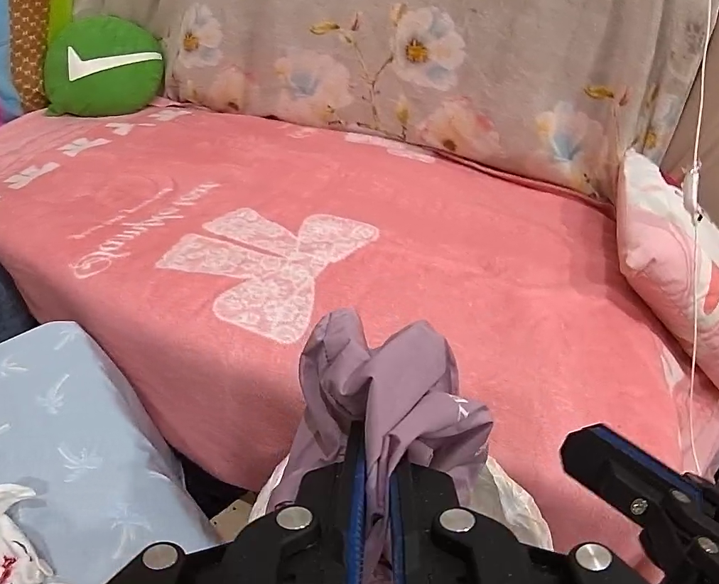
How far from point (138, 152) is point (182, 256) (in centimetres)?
40.5

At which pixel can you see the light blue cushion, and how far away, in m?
[16, 413], 0.339 m

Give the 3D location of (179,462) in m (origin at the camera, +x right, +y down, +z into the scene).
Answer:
(-0.256, 0.235, 0.544)

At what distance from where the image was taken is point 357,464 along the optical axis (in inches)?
3.64

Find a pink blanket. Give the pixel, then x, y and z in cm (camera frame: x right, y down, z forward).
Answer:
(372, 228), at (1.9, -9.3, 63.2)

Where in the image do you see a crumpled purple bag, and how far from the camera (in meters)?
[387,376], 0.114 meters

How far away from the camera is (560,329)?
0.511 meters

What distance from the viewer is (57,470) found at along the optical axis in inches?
12.10

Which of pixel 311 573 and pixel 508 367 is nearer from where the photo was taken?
pixel 311 573

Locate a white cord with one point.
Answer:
(700, 70)

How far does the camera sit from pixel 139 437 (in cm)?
36.4

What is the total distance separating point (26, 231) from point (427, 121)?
2.599 feet

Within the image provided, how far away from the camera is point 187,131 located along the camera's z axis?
865 mm

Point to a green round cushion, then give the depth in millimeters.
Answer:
(102, 65), 888 millimeters

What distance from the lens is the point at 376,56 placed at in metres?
0.825

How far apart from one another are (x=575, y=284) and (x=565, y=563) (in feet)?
1.992

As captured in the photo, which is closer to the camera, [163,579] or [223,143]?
[163,579]

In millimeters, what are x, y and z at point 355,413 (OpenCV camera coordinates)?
(-1, 33, 114)

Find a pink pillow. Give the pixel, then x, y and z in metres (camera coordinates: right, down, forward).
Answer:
[685, 270], at (0.458, -0.039, 0.491)

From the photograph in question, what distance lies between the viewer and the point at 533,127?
79.6 cm

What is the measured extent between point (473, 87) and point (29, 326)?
990mm

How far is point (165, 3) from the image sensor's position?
887 mm

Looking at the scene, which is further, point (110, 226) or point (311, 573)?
point (110, 226)
